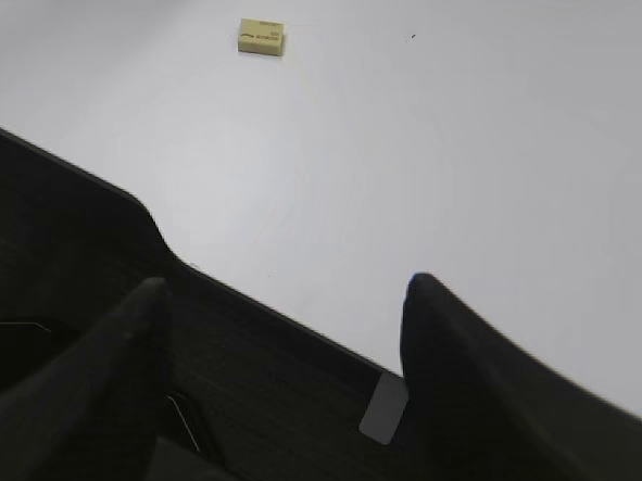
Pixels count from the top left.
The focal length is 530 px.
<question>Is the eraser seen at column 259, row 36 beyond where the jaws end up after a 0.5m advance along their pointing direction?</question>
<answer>no</answer>
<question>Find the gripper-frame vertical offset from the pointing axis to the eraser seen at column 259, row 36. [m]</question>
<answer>up: 0.026</answer>
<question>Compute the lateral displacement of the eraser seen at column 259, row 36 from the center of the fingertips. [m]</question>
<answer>left: 0.017</answer>
